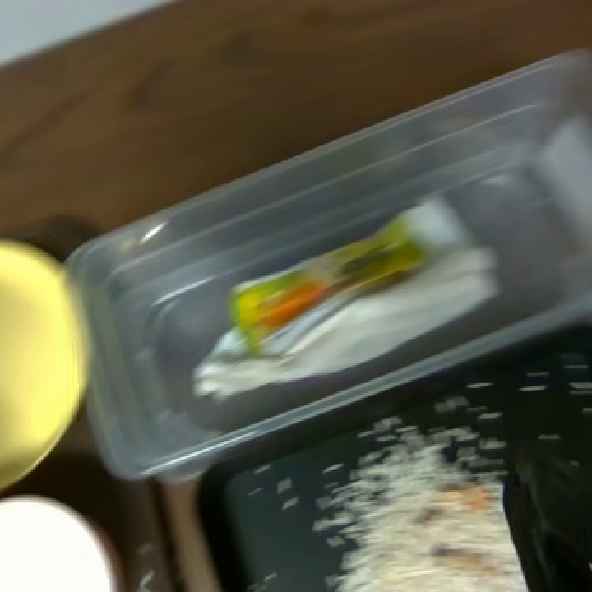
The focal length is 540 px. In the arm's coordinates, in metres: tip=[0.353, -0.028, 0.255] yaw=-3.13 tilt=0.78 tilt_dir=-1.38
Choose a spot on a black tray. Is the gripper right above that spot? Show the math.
Black tray: pixel (263, 541)
Where the gripper would land: (310, 483)
Offset right in the picture ≈ -0.031 m
Offset up in the picture ≈ -0.035 m
Picture right, in the arm's axes = (cos(yaw), sin(yaw)) = (cos(-3.13), sin(-3.13)) = (-1.000, -0.012)
Picture up, in the arm's axes = (-sin(yaw), cos(yaw)) = (0.012, -1.000)
Move = offset right × picture right + offset up × picture up = -0.031 × (-1.000, -0.012) + (-0.035) × (0.012, -1.000) = (0.031, 0.035) m
Goal = tip + move = (0.353, -0.028) + (0.031, 0.035) = (0.384, 0.007) m
Length of the move = √(0.031² + 0.035²) = 0.047 m
Lined up (within 0.02 m)? 0.047 ≥ 0.02, so no
